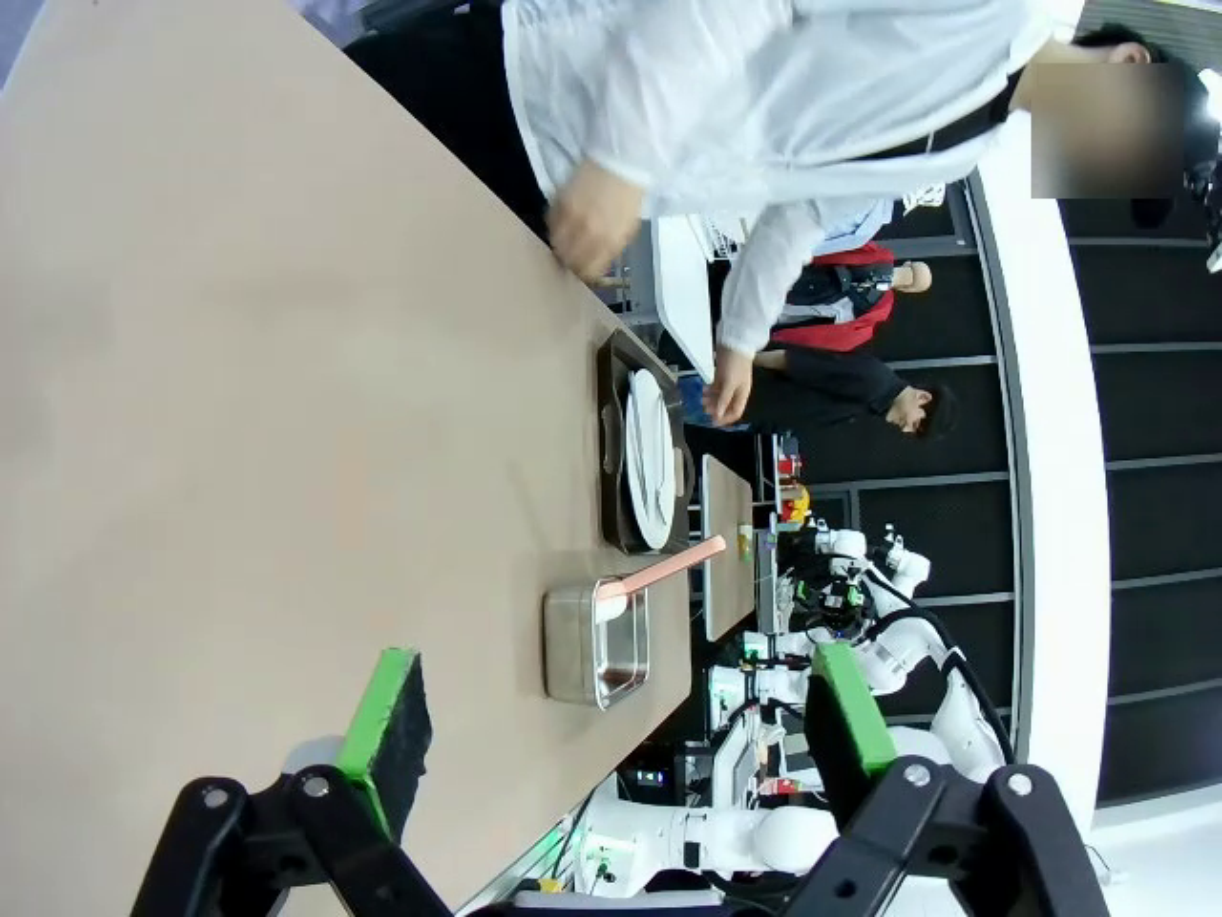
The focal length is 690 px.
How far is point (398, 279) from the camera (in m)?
0.448
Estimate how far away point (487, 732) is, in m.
0.517
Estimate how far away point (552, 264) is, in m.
0.722
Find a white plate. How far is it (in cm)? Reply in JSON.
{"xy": [655, 428], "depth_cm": 103.1}
